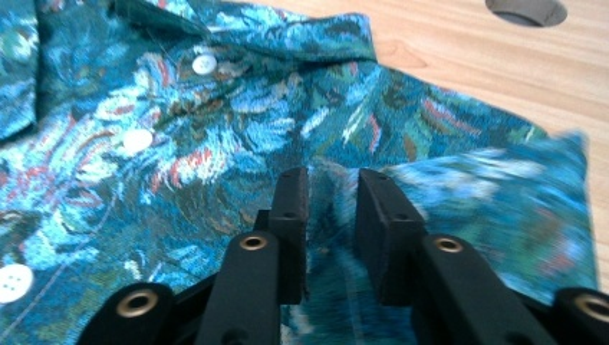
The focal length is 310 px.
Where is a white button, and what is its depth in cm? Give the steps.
Pixel: (16, 273)
Opposite edges: (16, 265), (16, 299)
Size in pixels = 299 - 265 = 34 px
Real size ≈ 1.2 cm
Depth = focal length × real size / size in pixels = 310 × 1.2 / 34 = 10.9 cm
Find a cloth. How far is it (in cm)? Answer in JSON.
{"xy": [148, 147], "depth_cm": 14.2}
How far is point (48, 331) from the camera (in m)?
0.101
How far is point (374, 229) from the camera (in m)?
0.079
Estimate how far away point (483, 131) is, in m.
0.128
